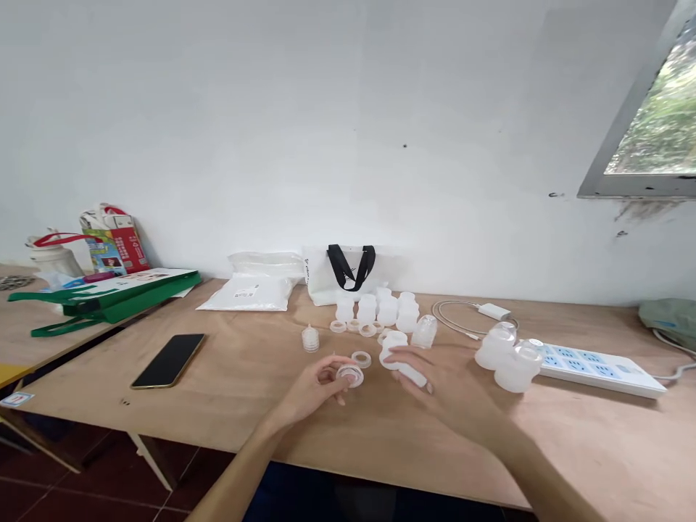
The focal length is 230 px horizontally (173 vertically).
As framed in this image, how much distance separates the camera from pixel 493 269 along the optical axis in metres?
0.750

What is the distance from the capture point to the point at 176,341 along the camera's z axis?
1.738 ft

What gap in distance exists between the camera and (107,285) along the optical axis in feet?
2.089

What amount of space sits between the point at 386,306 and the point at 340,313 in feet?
0.430

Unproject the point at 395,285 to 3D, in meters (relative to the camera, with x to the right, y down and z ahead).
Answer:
(0.156, 0.111, 0.803)

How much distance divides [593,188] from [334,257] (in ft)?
2.516

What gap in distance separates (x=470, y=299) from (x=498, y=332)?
1.097 feet

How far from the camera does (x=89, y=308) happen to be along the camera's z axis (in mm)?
659

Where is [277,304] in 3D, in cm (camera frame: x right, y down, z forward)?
(-20.8, 16.8, 65.5)

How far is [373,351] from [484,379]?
0.224 m

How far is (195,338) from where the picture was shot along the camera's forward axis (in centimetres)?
54.2

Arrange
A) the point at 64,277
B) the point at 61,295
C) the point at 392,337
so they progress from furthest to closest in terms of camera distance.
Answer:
1. the point at 64,277
2. the point at 61,295
3. the point at 392,337

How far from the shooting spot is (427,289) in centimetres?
80.5

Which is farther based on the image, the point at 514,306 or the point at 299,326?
the point at 514,306

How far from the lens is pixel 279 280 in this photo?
773 mm

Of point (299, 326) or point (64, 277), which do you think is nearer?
point (299, 326)

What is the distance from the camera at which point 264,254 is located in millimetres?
812

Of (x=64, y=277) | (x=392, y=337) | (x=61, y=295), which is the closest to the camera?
(x=392, y=337)

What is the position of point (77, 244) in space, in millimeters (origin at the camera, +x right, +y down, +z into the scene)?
(-1009, -82, 769)

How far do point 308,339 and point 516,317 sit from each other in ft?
2.028

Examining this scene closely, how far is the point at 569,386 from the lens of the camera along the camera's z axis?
0.481 metres

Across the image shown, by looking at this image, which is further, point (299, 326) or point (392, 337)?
point (299, 326)

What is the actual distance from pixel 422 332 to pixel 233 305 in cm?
52.8
